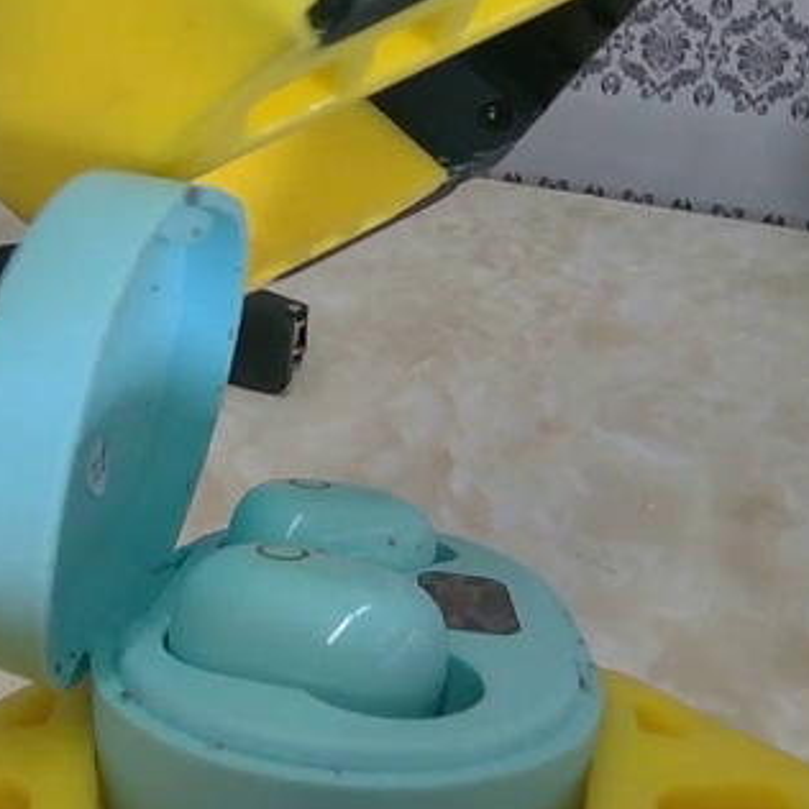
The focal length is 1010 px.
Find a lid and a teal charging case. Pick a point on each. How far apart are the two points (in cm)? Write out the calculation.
Lid: pixel (85, 426), depth ~ 6.3 cm
Teal charging case: pixel (352, 797), depth ~ 6.0 cm
Difference in the image plane ~ 2.8 cm
Depth difference = 6.3 - 6.0 = 0.3 cm
Distance = sqrt(difference in the image plane**2 + depth difference**2) = sqrt(2.8**2 + 0.3**2) = 2.8 cm
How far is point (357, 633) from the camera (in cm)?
7.0
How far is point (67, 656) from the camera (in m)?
0.073
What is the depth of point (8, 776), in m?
0.069
